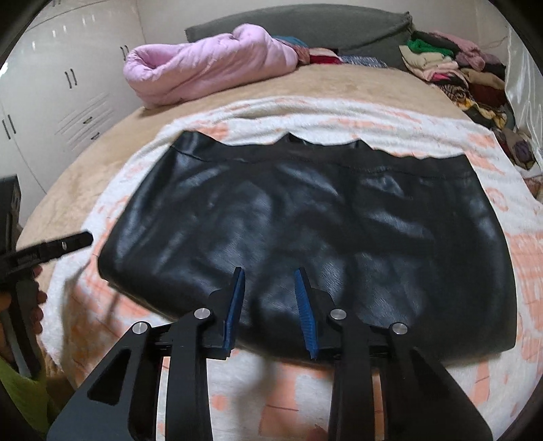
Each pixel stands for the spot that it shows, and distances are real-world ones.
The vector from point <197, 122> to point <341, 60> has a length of 137.0 centimetres.
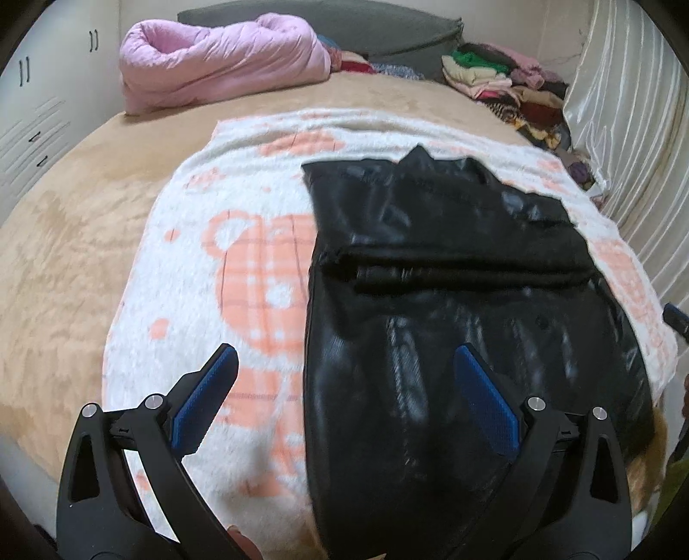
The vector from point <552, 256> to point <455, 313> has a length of 18.6 centimetres.
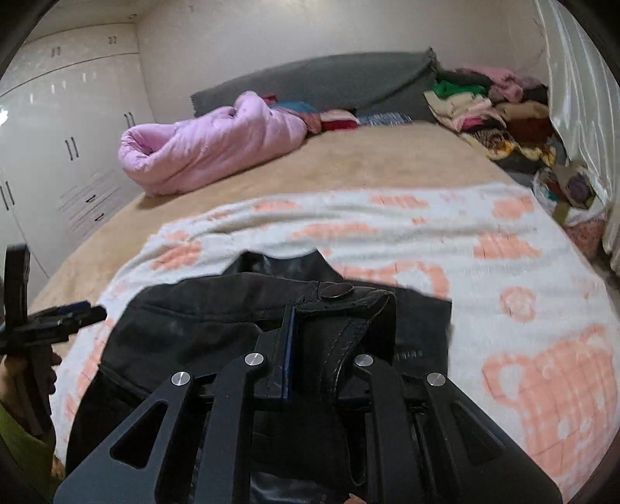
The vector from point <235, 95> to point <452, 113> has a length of 171.0 centimetres.
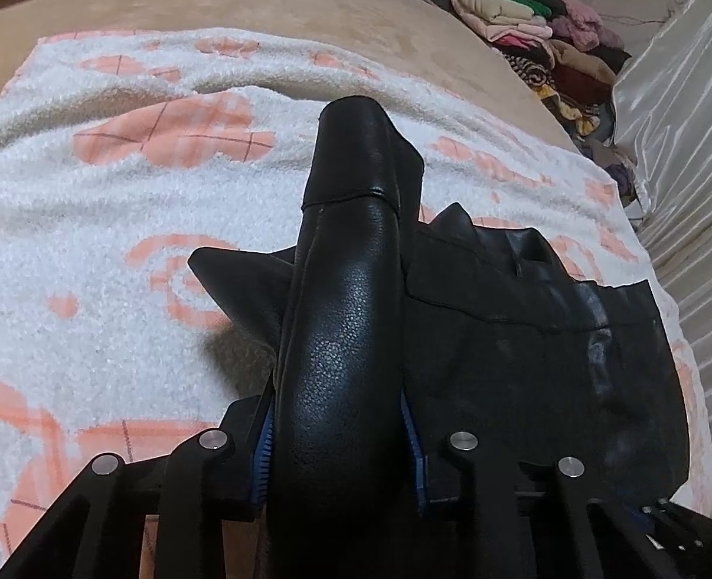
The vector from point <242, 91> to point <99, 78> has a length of 12.2 centimetres.
